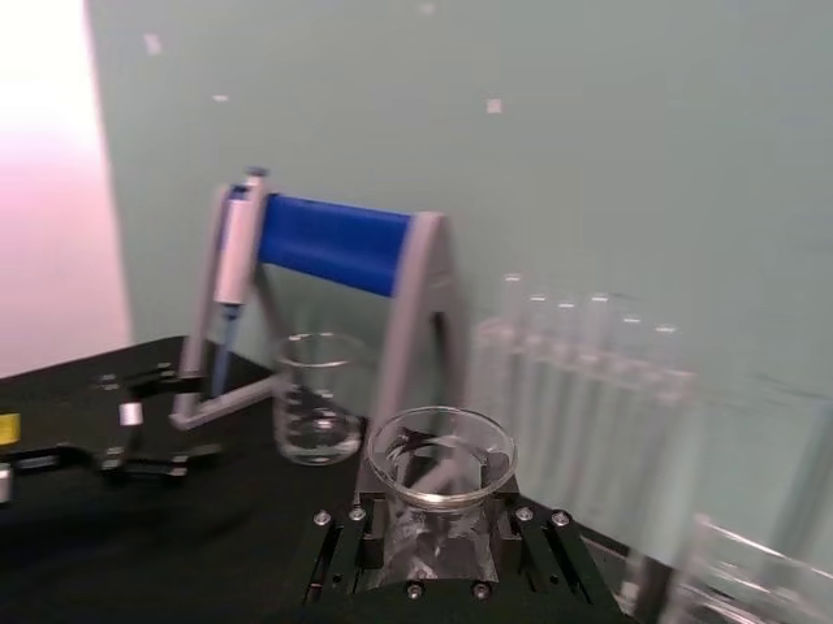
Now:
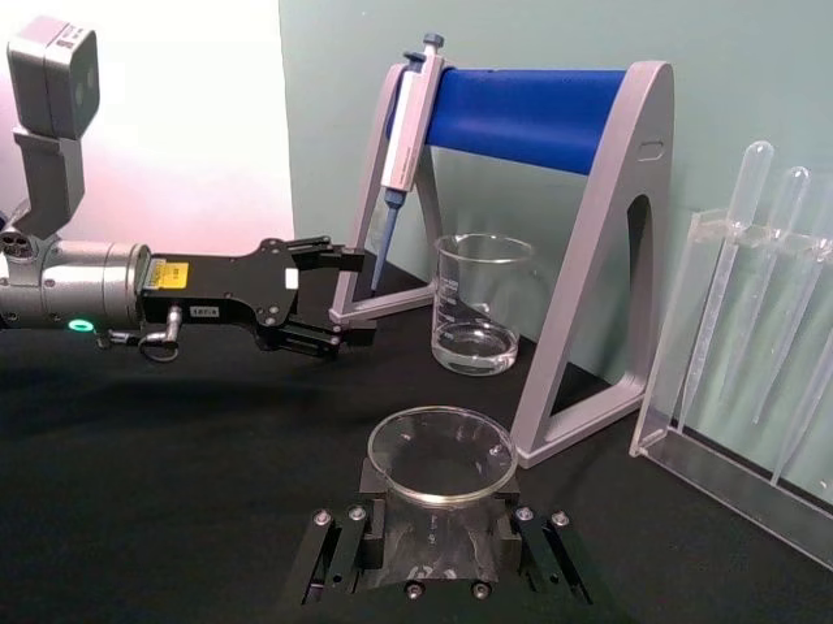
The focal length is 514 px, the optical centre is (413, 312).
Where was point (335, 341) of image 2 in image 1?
[177, 472]
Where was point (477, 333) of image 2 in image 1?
[320, 423]
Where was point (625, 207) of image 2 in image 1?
[426, 322]
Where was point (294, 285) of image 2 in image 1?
[132, 420]
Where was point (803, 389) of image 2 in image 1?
[573, 449]
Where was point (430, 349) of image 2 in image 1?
[275, 444]
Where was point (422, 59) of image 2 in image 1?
[247, 189]
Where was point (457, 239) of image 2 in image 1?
[295, 340]
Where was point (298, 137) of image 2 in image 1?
[129, 228]
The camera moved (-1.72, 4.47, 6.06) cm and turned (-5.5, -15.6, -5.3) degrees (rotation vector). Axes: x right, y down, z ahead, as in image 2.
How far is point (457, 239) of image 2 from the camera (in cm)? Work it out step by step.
Same point in image 1: (295, 340)
Lens distortion: small
Without the rotation = (295, 340) rotated by (5.5, 15.6, 5.3) degrees = (437, 286)
Disparity in y = 286 − 239 = 47 px
Pixels from centre = 286 − 312 = -26 px
Depth = (focal length × move down − pixels from centre × move ahead) ÷ disparity = (514 × 4.47 − (-26) × 6.06) ÷ 47 = (2297.58 − (-157.56)) ÷ 47 = 2455.14 ÷ 47 = 52.2 cm
